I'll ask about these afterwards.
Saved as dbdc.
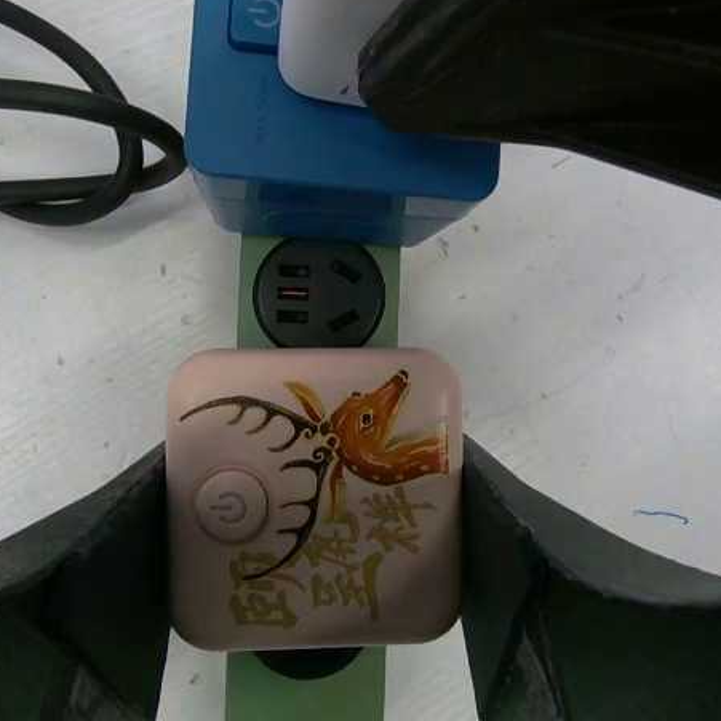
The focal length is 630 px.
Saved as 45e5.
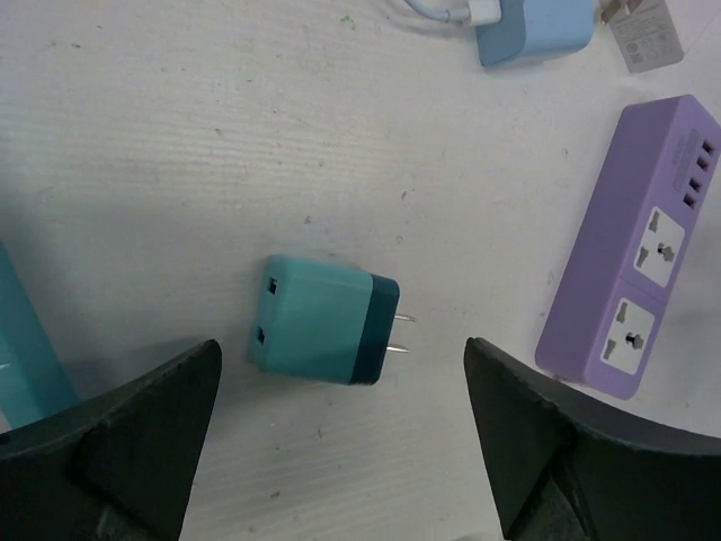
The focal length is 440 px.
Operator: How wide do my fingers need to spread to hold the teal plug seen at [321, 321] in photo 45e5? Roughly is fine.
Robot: Best guess: 5 centimeters.
